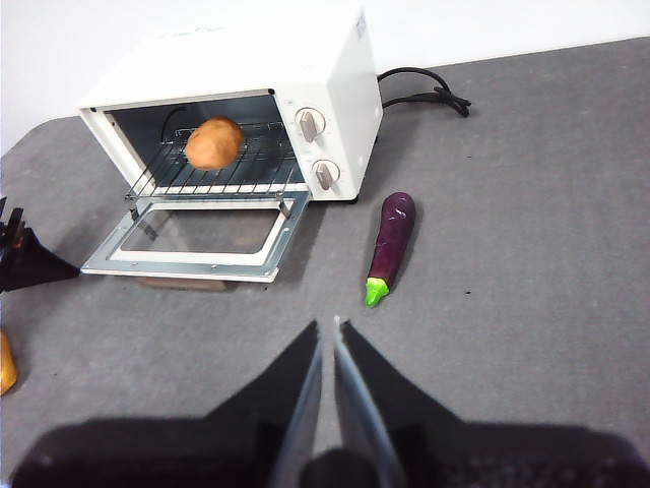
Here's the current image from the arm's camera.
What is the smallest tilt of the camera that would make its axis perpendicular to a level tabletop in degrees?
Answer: ~45°
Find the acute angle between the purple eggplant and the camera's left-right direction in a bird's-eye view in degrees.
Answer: ~72°
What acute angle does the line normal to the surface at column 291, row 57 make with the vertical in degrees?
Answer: ~1°
